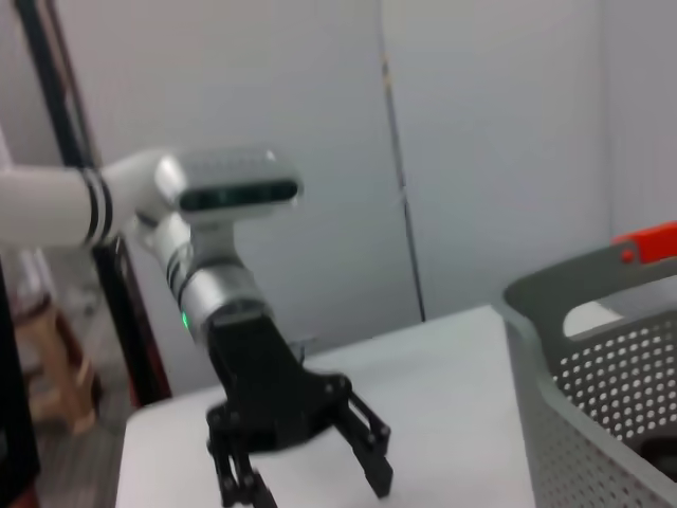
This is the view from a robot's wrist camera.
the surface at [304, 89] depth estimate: 82.8 cm.
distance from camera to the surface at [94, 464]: 206.8 cm.
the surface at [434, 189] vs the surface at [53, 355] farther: The surface at [53, 355].
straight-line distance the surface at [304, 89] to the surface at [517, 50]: 27.6 cm.
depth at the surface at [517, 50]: 81.9 cm.
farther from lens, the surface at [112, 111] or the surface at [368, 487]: The surface at [112, 111].
